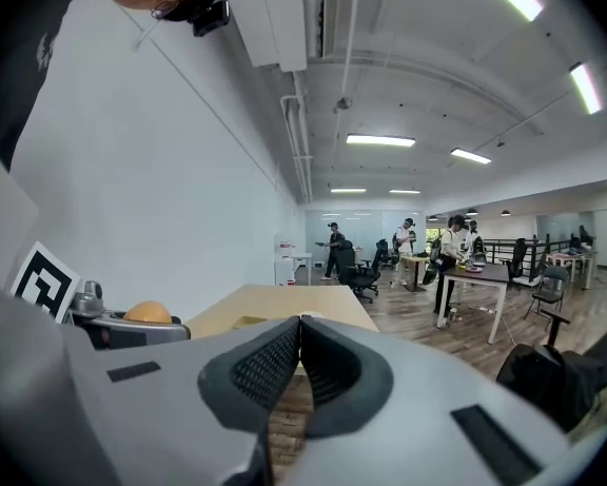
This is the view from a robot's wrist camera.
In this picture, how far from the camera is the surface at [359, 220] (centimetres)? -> 490.5 cm
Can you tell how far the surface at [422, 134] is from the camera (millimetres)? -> 2626 mm
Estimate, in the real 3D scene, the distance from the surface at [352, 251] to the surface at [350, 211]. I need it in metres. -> 2.391 m
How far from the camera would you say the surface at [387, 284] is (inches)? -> 140.2 in
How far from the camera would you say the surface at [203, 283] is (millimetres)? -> 888 mm
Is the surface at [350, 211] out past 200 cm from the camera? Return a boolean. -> true
